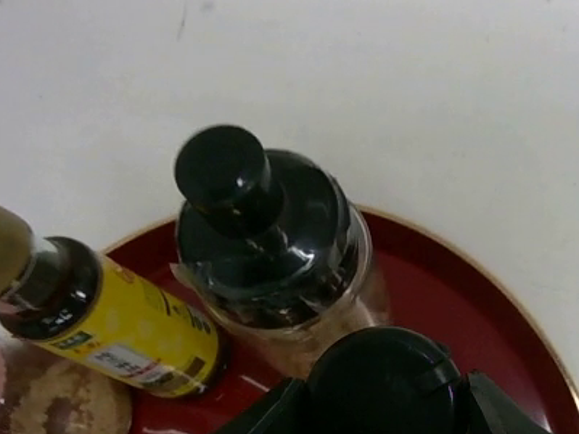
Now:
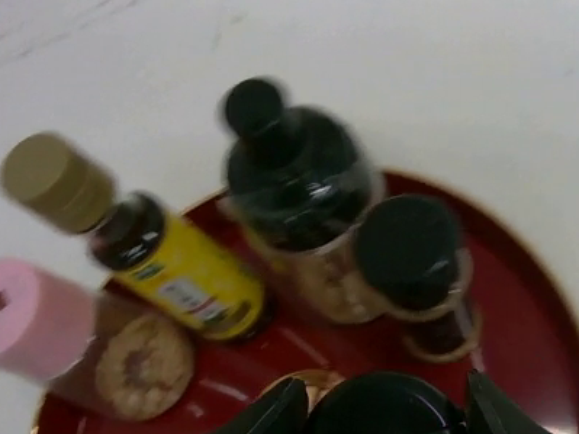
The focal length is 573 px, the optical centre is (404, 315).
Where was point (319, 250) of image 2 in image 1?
[292, 329]
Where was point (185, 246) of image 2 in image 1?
[122, 305]
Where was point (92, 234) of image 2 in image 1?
[1, 302]
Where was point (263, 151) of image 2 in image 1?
[230, 219]
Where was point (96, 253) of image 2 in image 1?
[7, 322]
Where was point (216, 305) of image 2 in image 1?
[161, 368]
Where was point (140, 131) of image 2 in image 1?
[84, 127]
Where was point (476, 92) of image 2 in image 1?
[477, 124]
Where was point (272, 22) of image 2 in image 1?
[247, 15]
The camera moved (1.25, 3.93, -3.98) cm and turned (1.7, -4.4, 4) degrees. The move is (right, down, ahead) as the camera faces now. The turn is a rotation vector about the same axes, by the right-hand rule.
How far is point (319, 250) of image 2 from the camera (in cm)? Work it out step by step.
Same point in image 1: (292, 329)
Lens distortion: small
With the camera's turn undone = (292, 329) rotated by (-1.7, 4.4, -4) degrees = (339, 352)
Shift in y = 352 - 250 = 102 px
Pixels from centre = 352 - 315 = 37 px
Depth = (focal length × move down - pixels from centre × move ahead) / shift = (573 × 3.93 - 37 × (-3.98)) / 102 = (2251.89 - (-147.26)) / 102 = 2399.15 / 102 = 23.5 cm
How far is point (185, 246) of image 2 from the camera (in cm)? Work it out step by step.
Same point in image 1: (122, 305)
Lens distortion: small
With the camera's turn undone = (122, 305) rotated by (-1.7, 4.4, -4) degrees = (175, 340)
Shift in y = 340 - 246 = 94 px
Pixels from centre = 340 - 315 = 25 px
Depth = (focal length × move down - pixels from centre × move ahead) / shift = (573 × 3.93 - 25 × (-3.98)) / 94 = (2251.89 - (-99.5)) / 94 = 2351.39 / 94 = 25.0 cm
